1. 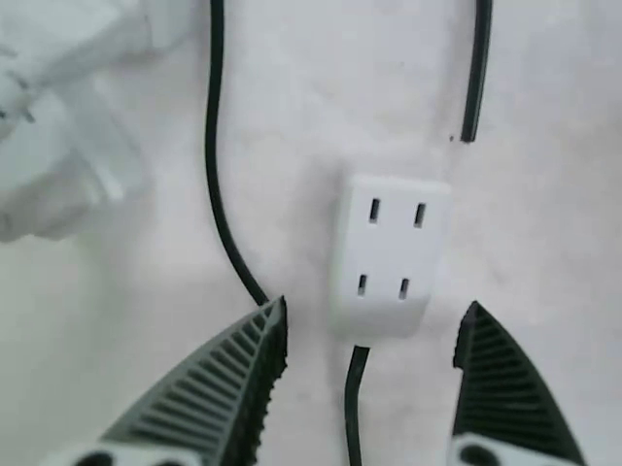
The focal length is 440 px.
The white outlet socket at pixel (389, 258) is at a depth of 14.4 centimetres.
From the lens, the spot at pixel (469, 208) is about 14.3 centimetres away.
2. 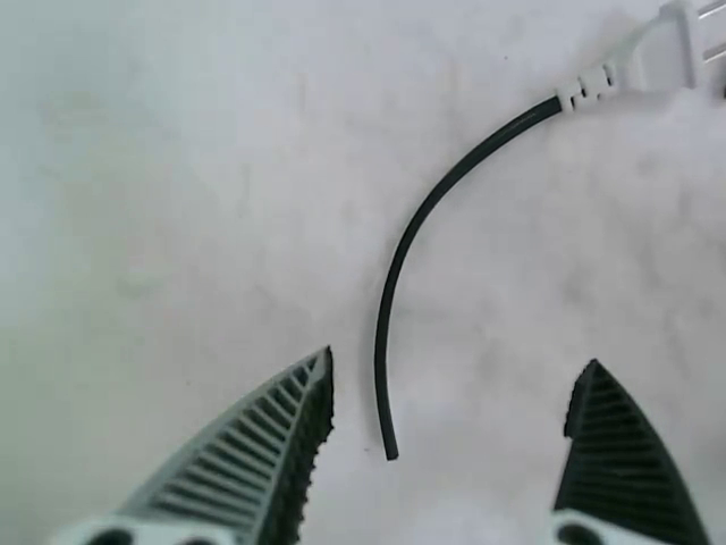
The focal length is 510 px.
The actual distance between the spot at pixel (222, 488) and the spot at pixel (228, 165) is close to 10.7 centimetres.
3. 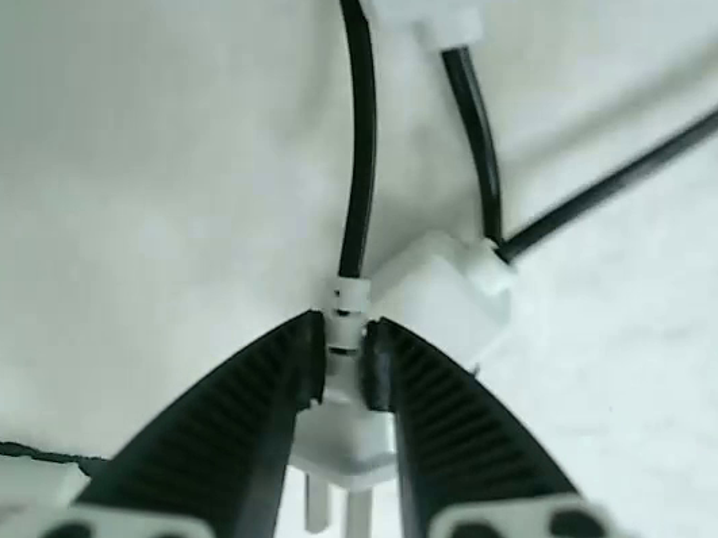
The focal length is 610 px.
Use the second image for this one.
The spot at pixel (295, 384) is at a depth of 11.1 centimetres.
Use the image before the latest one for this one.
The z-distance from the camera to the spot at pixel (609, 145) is 15.2 centimetres.
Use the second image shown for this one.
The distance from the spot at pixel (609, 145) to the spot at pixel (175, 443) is 16.1 centimetres.
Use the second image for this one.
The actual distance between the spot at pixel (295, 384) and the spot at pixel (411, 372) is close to 5.3 centimetres.
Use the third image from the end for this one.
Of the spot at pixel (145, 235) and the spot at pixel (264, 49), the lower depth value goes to the spot at pixel (264, 49).
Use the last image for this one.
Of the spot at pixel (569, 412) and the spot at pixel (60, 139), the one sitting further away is the spot at pixel (569, 412).
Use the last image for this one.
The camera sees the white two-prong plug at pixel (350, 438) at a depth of 13.2 centimetres.
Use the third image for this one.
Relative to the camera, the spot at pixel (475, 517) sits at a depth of 7.8 centimetres.
